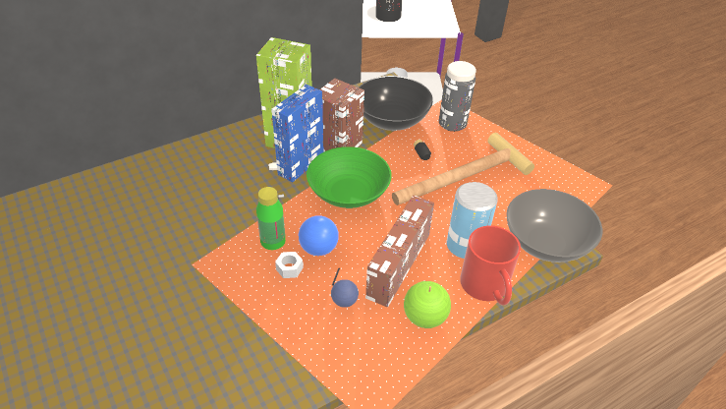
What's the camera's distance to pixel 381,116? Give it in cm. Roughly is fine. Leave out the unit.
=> 130
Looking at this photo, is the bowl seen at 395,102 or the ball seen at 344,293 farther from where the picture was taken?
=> bowl
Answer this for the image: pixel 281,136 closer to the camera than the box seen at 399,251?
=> nope
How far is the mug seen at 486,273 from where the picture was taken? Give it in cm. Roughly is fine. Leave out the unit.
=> 92
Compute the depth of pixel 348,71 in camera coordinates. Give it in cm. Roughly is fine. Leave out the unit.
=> 158
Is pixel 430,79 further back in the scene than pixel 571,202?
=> yep
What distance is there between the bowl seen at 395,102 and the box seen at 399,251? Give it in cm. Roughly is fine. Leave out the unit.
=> 49
